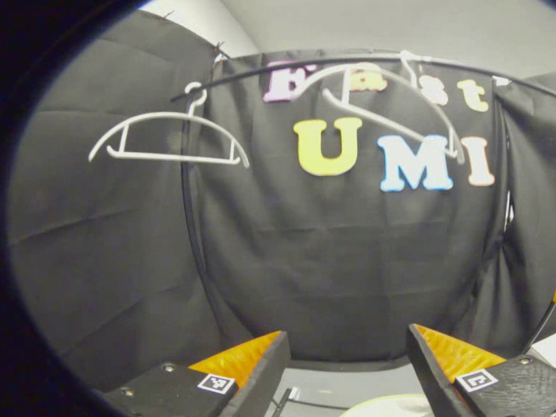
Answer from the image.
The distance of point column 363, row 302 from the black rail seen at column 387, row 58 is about 71.9 cm.
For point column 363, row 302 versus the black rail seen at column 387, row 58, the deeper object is point column 363, row 302.
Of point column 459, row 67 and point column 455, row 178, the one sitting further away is point column 455, row 178.
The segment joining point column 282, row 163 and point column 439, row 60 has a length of 48.4 cm.
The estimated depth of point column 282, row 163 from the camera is 62.8 cm.
